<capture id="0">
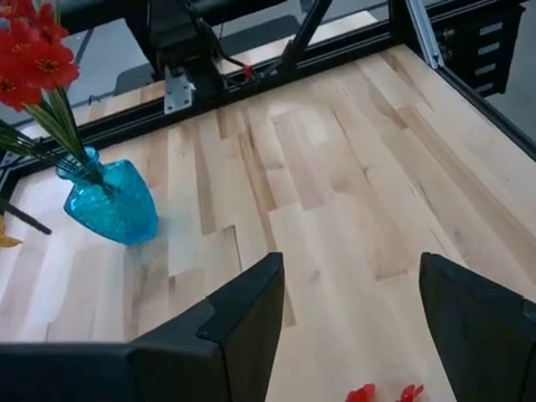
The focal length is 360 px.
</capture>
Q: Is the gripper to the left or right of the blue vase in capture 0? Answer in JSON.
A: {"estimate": "right"}
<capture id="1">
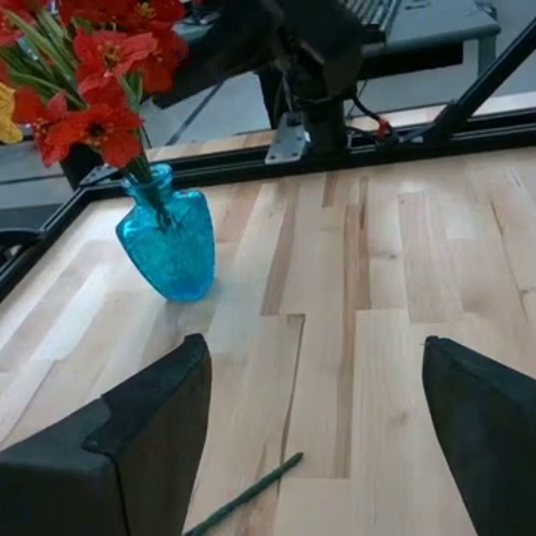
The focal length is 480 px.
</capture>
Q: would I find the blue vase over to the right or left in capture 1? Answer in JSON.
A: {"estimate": "left"}
